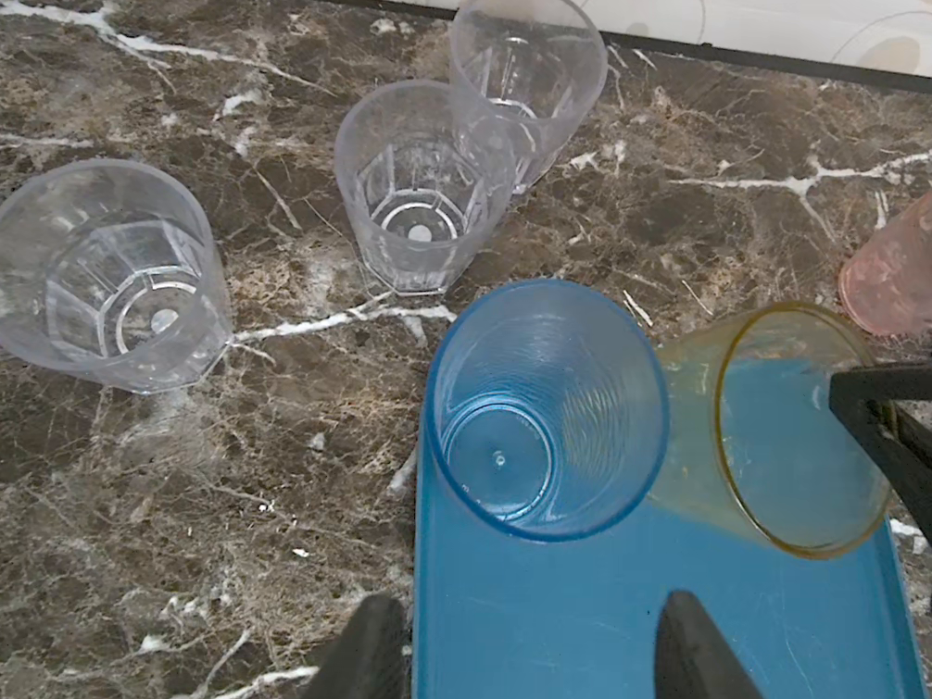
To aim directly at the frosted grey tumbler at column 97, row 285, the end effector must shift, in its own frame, down.
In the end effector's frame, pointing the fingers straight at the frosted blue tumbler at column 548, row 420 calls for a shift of 0.6 inches right and 5.2 inches down.
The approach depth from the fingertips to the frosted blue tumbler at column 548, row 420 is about 8.5 inches.
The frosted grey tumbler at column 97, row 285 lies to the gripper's left.
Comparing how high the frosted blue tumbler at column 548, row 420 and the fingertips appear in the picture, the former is higher.
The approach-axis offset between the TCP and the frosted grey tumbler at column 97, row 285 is 8.6 inches.
